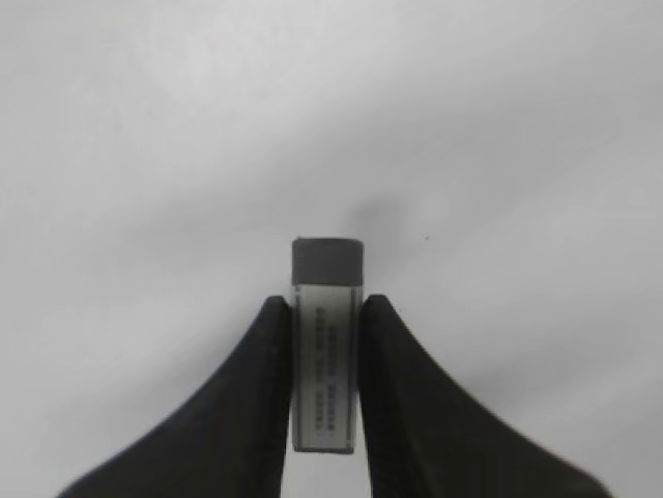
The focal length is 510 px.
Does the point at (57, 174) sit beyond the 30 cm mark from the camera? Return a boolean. False
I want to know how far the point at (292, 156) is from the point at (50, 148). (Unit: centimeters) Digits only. 7.8
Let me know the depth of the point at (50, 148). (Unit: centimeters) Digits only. 16.4
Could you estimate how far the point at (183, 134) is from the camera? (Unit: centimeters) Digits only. 16.1
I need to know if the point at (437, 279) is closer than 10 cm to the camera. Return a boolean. False
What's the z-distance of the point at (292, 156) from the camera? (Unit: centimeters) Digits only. 16.1
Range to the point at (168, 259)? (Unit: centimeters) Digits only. 17.2
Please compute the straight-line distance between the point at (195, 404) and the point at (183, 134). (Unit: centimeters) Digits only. 10.5
